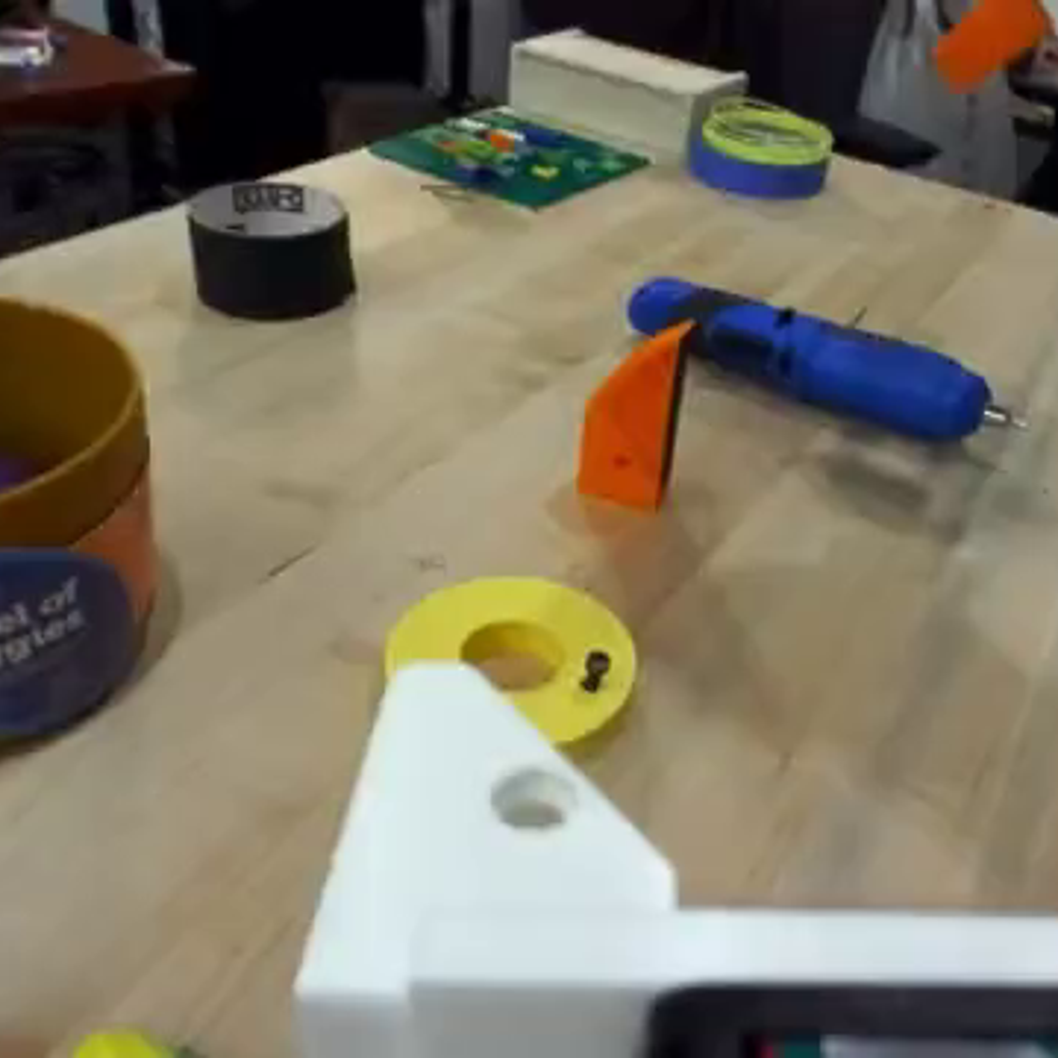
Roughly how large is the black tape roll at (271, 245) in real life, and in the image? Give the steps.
Physical size ≈ 8.0 cm
Edge pixels: (196, 259), (347, 242)
Size in the image = √((347 - 196)² + (259 - 242)²) = 152 px
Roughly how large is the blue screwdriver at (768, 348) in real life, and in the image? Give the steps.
Physical size ≈ 22.9 cm
Edge pixels: (630, 309), (1023, 422)
Size in the image = √((1023 - 630)² + (422 - 309)²) = 409 px
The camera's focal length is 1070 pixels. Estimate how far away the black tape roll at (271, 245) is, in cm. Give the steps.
Distance = focal length · physical size / size in the image = 1070 · 8.0 / 152 = 56.3 cm
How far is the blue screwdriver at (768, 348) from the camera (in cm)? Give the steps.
Distance = focal length · physical size / size in the image = 1070 · 22.9 / 409 = 59.9 cm
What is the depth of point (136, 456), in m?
0.33
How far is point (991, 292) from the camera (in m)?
0.76
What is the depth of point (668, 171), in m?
0.88
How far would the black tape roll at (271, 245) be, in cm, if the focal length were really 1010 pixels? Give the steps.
Distance = focal length · physical size / size in the image = 1010 · 8.0 / 152 = 53.2 cm
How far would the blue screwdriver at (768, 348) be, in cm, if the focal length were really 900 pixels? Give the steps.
Distance = focal length · physical size / size in the image = 900 · 22.9 / 409 = 50.4 cm
